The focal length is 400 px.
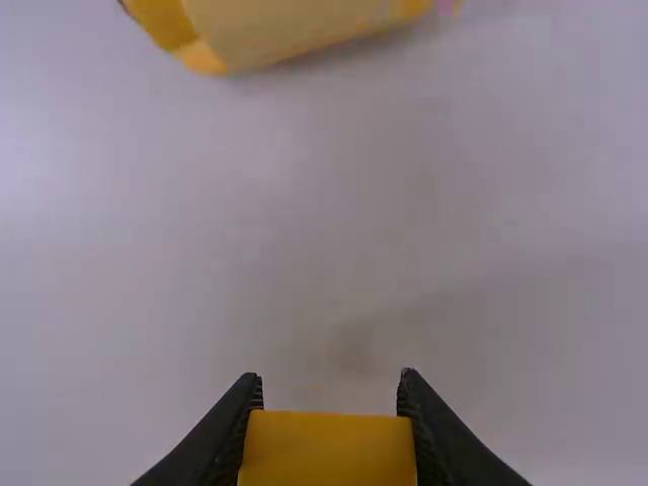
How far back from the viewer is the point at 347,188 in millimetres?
98

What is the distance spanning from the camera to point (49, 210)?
0.105 m

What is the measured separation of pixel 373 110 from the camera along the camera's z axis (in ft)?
0.300

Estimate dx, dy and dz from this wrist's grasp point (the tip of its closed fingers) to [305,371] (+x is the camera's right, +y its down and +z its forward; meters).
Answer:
(-0.007, 0.002, 0.022)

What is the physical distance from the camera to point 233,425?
0.069 metres

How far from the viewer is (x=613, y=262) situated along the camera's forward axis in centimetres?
10.0

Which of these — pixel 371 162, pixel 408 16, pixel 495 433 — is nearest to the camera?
pixel 408 16

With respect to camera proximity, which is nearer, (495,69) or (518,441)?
(495,69)

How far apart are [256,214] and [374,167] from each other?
3.2 centimetres

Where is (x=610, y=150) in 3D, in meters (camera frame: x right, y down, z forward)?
(0.066, -0.023, 0.091)

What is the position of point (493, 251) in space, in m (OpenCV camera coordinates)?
(0.043, 0.001, 0.101)

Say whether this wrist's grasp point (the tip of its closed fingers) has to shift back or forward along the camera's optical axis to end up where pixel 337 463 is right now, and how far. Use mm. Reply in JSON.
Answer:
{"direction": "back", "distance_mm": 22}

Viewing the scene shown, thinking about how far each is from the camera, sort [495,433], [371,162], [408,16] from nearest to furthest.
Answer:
[408,16] < [371,162] < [495,433]

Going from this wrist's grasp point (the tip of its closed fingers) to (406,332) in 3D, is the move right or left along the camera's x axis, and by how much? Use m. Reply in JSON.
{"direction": "right", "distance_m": 0.022}

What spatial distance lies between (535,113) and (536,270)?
0.128 ft

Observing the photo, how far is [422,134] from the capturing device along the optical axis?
0.303 feet

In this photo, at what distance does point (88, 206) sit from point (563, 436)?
5.97 inches

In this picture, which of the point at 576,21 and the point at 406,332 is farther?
the point at 406,332

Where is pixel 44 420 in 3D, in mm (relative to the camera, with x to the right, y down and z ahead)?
(-93, 57, 131)

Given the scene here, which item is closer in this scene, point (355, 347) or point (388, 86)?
point (388, 86)

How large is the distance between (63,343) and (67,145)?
0.060m

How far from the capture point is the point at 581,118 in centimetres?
8.9

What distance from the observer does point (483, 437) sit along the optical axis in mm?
121

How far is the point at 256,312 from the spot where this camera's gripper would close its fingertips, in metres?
0.031

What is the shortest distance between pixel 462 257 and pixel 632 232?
0.136 ft

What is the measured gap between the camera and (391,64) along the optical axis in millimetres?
88

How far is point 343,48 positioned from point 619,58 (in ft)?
0.195
